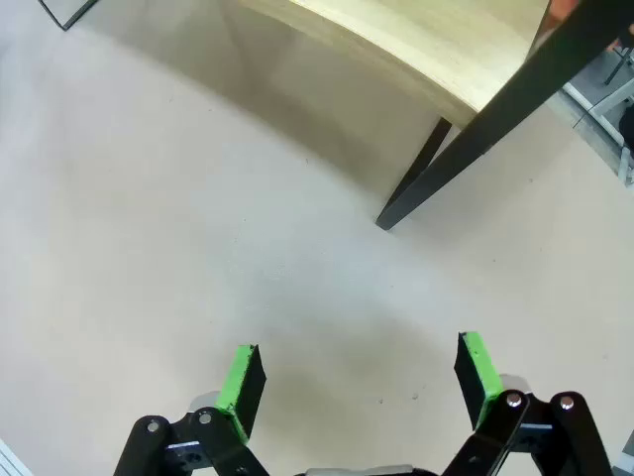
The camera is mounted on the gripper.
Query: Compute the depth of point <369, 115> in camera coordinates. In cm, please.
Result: 27.8 centimeters.
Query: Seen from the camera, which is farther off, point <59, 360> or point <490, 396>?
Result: Point <59, 360>.
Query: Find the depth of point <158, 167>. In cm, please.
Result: 26.5 centimeters.
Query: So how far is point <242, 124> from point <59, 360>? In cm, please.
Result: 25.5 centimeters.
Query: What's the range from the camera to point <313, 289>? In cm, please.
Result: 25.7 centimeters.
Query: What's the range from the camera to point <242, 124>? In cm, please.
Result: 27.2 centimeters.
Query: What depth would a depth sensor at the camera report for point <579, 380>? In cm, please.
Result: 25.6 centimeters.
